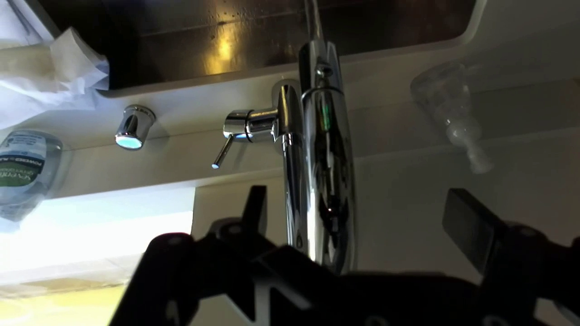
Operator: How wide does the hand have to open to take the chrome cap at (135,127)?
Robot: About 0.042 meters.
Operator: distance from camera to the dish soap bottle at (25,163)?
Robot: About 0.510 meters.
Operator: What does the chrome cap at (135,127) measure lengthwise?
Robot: About 0.073 meters.
